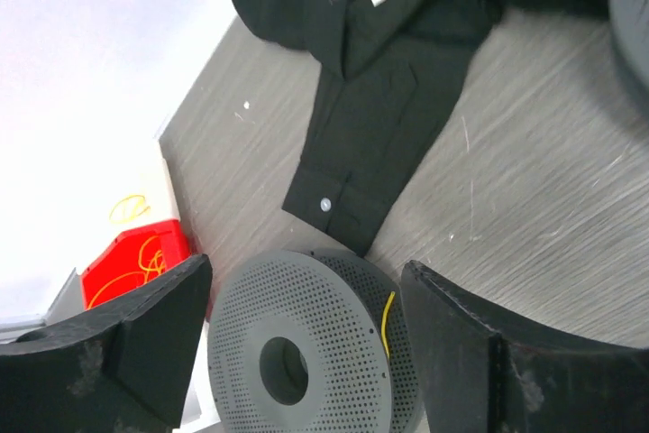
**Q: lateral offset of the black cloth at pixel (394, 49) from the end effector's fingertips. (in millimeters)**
Best guess: 75 mm right.

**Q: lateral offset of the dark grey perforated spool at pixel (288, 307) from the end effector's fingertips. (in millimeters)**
Best guess: 15 mm left.

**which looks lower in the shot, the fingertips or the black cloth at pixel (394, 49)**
In the shot, the fingertips appear lower than the black cloth at pixel (394, 49).

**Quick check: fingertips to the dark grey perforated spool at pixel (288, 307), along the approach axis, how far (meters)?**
Roughly 0.070 m.

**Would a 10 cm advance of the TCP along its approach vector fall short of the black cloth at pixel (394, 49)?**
Yes

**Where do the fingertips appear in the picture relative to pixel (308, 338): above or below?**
In the picture, the fingertips are above pixel (308, 338).

